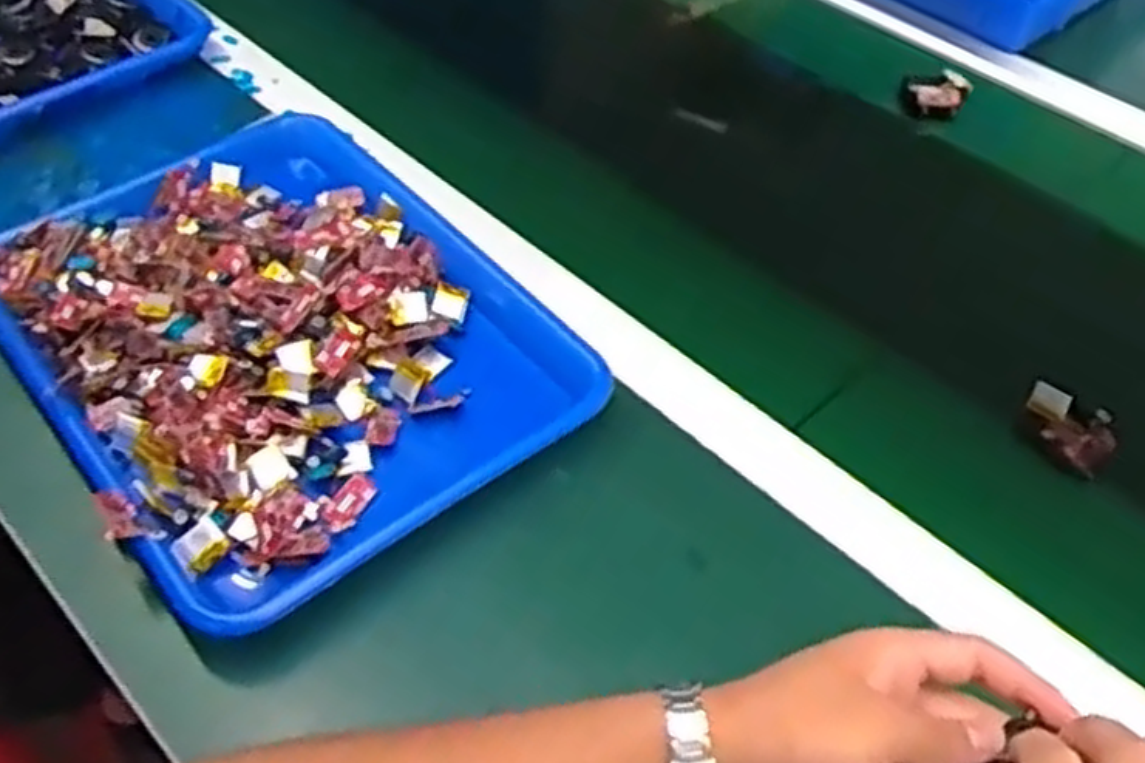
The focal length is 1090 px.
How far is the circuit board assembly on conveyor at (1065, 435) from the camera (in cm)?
59.4
